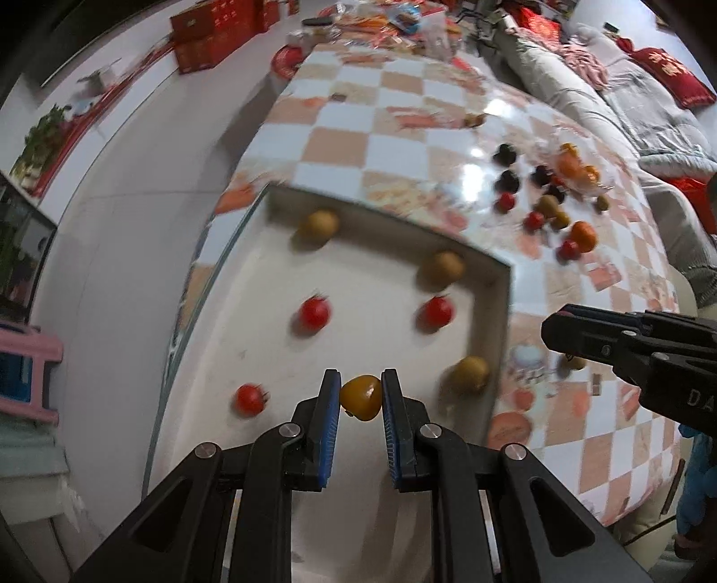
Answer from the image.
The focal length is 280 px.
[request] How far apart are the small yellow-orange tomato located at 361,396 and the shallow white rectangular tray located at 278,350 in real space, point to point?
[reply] 9.8 centimetres.
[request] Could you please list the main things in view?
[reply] Gripper, tray, small fruits, table, sofa, cushions, red boxes
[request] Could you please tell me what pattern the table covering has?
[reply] Checked, with printed pictures
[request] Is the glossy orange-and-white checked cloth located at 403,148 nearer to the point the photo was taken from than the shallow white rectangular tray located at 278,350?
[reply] No.
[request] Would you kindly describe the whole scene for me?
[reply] A black two-fingered gripper holds a small yellow-orange fruit above a shallow pale tray, which has some red and brownish-green round fruits in it. The tray rests on a table with a shiny covering, where more small fruits are scattered. A pale floor, a sofa with red cushions and some red boxes can be seen around the table.
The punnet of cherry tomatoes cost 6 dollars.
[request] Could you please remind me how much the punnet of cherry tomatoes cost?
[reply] The punnet of cherry tomatoes cost 6 dollars.
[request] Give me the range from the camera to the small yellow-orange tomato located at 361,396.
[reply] 11.4 centimetres.
